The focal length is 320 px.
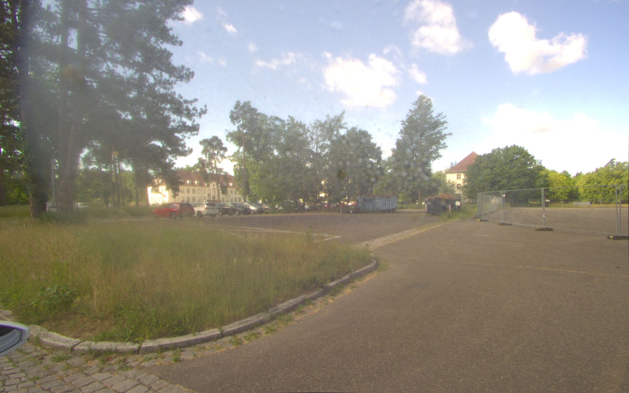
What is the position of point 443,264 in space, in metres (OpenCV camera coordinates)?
(3.11, 1.44, 7.80)

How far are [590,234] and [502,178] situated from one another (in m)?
64.5

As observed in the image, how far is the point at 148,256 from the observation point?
675 centimetres

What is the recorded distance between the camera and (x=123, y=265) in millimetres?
6486

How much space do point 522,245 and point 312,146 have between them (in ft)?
77.2

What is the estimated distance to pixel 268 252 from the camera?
6.57 metres

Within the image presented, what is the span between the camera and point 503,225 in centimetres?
1887

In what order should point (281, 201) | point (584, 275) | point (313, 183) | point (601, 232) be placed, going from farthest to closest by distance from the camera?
point (281, 201)
point (313, 183)
point (601, 232)
point (584, 275)

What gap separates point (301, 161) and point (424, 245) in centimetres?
2715

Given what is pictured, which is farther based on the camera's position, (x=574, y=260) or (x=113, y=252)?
(x=574, y=260)

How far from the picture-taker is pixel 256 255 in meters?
6.62

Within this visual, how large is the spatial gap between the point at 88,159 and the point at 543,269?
91.9 metres

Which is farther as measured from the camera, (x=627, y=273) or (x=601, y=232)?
(x=601, y=232)

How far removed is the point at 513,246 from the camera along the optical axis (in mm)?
10760

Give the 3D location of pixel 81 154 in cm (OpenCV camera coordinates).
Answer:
(-1356, -269, 1869)

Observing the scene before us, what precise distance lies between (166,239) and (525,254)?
9.50m

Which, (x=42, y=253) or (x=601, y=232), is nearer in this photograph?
(x=42, y=253)

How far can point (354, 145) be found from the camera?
33687 millimetres

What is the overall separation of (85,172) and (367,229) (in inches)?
3295

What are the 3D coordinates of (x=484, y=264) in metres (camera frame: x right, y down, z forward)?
(4.03, 1.42, 7.64)

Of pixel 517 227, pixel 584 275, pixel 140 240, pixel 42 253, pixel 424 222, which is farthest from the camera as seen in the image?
pixel 424 222

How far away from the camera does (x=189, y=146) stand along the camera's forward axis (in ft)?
77.4

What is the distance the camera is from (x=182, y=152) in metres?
23.4
